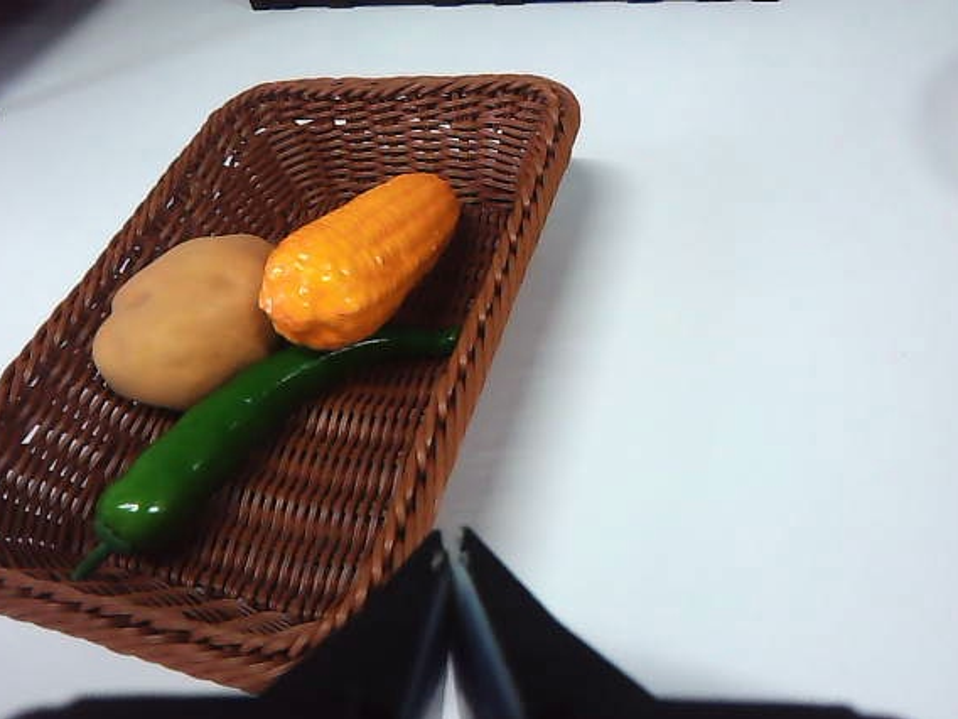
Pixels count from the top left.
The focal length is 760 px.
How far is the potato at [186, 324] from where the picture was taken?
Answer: The distance between the lens and the potato at [186, 324] is 29.8 centimetres.
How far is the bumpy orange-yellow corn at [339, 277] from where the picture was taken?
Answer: The distance between the lens and the bumpy orange-yellow corn at [339, 277] is 28.3 centimetres.
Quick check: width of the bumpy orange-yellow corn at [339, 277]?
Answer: The estimated width of the bumpy orange-yellow corn at [339, 277] is 4.7 centimetres.
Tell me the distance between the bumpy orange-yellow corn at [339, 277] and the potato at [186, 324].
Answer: A string stretched from the bumpy orange-yellow corn at [339, 277] to the potato at [186, 324] would measure 6.6 centimetres.
